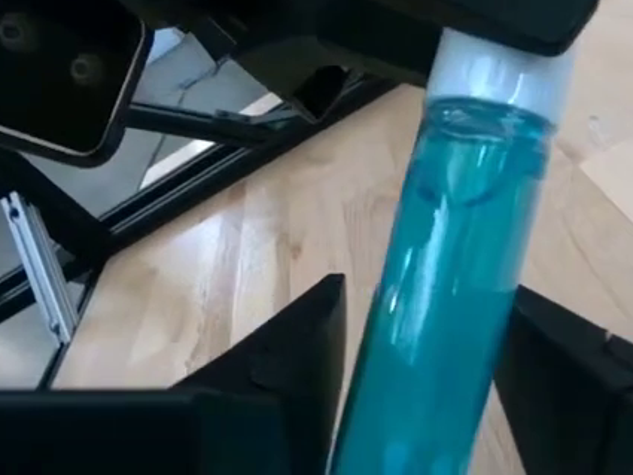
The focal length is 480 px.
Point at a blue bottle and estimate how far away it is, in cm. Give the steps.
Position in the image: (438, 317)
Edges: (389, 247), (517, 280)
Apparent size = √((517 - 389)² + (280 - 247)²) = 132 px
Real size ≈ 2.0 cm
Depth = focal length · real size / apparent size = 480 · 2.0 / 132 = 7.3 cm
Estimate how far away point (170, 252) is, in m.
0.441
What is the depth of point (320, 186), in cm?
38.7
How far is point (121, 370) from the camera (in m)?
0.345
